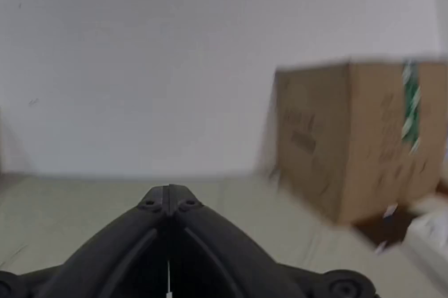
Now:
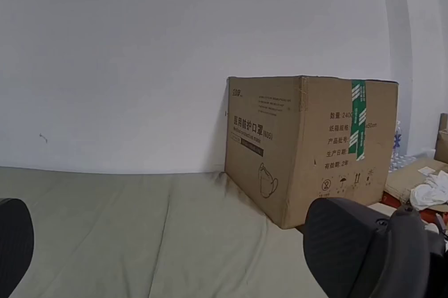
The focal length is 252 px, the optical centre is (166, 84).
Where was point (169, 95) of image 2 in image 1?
[215, 94]
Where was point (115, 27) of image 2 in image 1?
[156, 30]
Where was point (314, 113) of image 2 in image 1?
[365, 101]
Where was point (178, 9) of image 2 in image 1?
[217, 6]
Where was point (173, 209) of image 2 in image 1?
[224, 209]
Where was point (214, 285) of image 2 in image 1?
hidden
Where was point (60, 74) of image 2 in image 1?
[105, 81]
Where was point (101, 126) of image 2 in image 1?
[149, 129]
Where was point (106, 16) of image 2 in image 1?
[145, 19]
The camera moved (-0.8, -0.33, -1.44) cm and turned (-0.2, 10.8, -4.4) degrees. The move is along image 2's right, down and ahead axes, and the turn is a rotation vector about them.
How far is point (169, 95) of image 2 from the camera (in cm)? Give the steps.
Match in image 1: (215, 94)
Lens distortion: small
Corrected for the turn = (215, 94) rotated by (0.2, -10.8, 4.4) degrees = (166, 95)
Shift in x = 166 - 169 = -3 px, too small to triangulate
Depth by eye ≈ 122.5 cm
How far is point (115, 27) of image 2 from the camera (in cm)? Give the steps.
Match in image 1: (156, 30)
Lens distortion: small
Corrected for the turn = (156, 30) rotated by (0.2, -10.8, 4.4) degrees = (112, 25)
Shift in x = 112 - 115 = -3 px, too small to triangulate
Depth by eye ≈ 118.5 cm
